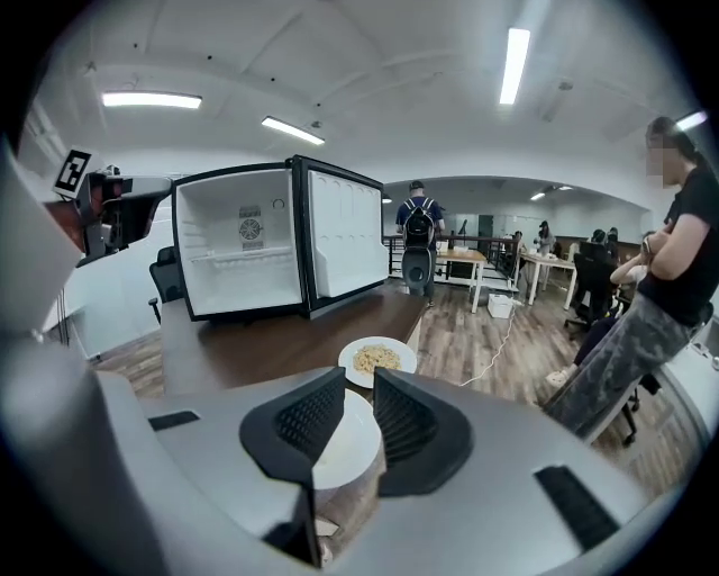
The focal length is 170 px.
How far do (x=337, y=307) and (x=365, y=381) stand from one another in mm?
373

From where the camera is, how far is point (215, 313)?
450mm

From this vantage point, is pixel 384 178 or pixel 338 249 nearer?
pixel 338 249

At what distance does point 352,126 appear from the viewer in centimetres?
299.6

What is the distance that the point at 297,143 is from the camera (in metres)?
3.209

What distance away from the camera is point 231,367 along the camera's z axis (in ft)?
0.966

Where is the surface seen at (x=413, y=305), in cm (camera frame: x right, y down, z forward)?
(19.9, 7.5, 60.6)

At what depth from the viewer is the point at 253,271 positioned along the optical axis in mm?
641

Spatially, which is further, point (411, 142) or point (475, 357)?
point (411, 142)

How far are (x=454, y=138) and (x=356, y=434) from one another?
398.0cm

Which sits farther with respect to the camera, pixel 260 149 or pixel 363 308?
pixel 260 149

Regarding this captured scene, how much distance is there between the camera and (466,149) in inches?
89.40

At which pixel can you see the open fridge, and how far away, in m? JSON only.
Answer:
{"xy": [263, 242], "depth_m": 0.633}

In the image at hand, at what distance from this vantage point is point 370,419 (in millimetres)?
197

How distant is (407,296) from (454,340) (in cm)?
120.1

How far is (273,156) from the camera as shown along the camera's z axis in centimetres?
306.9

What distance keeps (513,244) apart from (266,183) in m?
3.892

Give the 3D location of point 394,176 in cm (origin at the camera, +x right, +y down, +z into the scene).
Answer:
(72.8, -227.3, 315.2)
